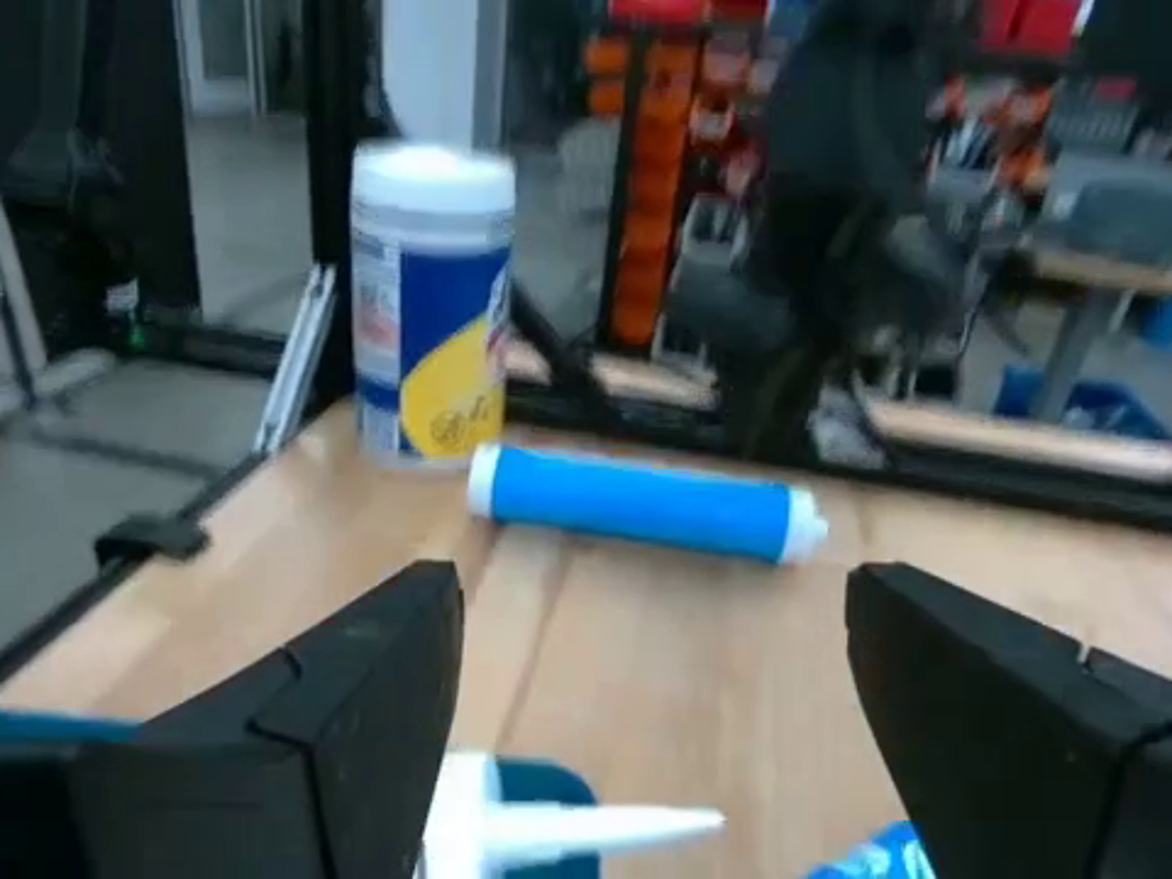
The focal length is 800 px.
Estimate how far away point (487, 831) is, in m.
0.231
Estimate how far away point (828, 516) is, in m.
0.564
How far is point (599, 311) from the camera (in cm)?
299.3
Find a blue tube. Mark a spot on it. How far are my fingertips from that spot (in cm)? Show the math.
Where the fingertips would meet: pixel (656, 580), depth ≈ 10.9 cm
Blue tube: pixel (582, 491), depth ≈ 49.1 cm
Ahead = object depth - fingertip depth = 49.1 - 10.9 = 38.2 cm
Right of the fingertips ≈ -0.8 cm
Down from the fingertips ≈ 1.1 cm
Total distance = √(ahead² + right² + down²) = √(38.2² + (-0.8)² + 1.1²) = 38.2 cm
